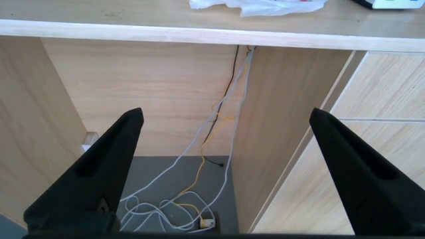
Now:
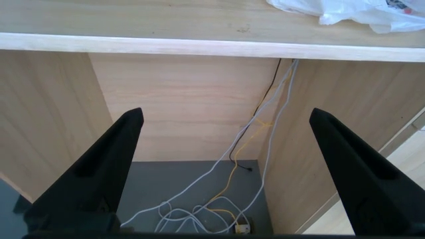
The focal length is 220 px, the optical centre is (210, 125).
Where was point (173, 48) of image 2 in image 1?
[39, 32]
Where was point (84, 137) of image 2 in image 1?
[38, 129]
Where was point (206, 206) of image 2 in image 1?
[173, 201]
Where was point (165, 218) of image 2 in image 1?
[130, 211]
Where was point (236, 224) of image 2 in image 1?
[200, 218]
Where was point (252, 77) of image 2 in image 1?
[211, 71]
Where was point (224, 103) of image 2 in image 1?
[188, 98]
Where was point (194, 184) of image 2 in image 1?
[164, 178]
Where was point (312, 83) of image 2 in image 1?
[262, 76]
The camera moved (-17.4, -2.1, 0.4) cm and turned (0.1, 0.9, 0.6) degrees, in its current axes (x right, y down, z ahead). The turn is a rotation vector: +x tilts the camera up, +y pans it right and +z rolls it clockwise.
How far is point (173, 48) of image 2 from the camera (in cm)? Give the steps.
Same point in image 1: (39, 32)
Lens distortion: small
Without the rotation = (39, 32) rotated by (-0.1, -0.9, -0.6) degrees = (33, 33)
Shift in x = 33 - 173 = -140 px
Pixels from centre = 33 - 210 = -177 px
Depth = (focal length · move right - pixels from centre · move ahead) / shift = (220 · (-17.4) - (-177) · 0.4) / (-140) = (-3828 - (-70.8)) / (-140) = -3757.2 / (-140) = 26.8 cm
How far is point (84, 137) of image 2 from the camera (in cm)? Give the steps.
Same point in image 1: (38, 129)
Lens distortion: small
Without the rotation = (38, 129) rotated by (-0.1, -0.9, -0.6) degrees = (32, 131)
Shift in x = 32 - 84 = -52 px
Pixels from centre = 32 - 210 = -178 px
Depth = (focal length · move right - pixels from centre · move ahead) / shift = (220 · (-17.4) - (-178) · 0.4) / (-52) = (-3828 - (-71.2)) / (-52) = -3756.8 / (-52) = 72.2 cm
